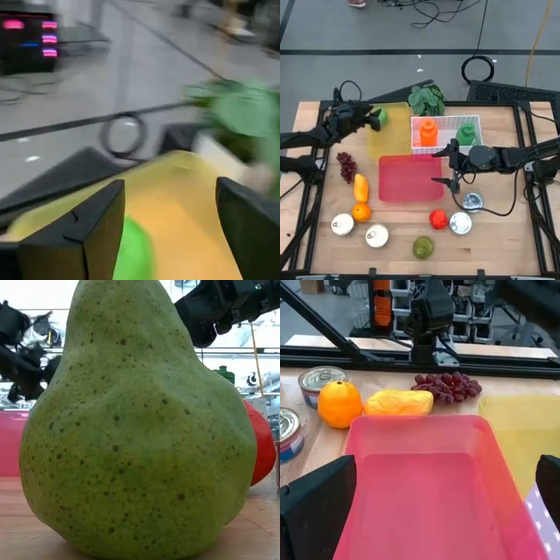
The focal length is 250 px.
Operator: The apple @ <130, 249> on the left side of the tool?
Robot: Yes
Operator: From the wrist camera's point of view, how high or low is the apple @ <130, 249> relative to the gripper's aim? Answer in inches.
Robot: Down by 2.7 inches
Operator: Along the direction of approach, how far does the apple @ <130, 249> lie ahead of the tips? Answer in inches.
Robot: Approx. 1.5 inches
